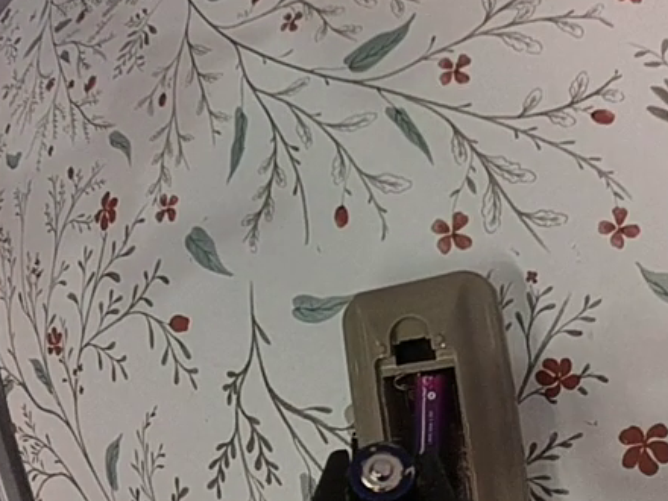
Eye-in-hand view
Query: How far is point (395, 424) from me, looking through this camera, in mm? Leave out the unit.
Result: 143
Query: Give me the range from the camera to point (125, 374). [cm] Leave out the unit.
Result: 22.2
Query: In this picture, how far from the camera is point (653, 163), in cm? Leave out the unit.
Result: 14.1
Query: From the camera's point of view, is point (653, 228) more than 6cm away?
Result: yes
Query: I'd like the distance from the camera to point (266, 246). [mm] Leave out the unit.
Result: 200
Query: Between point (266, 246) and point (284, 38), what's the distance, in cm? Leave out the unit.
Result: 9.7
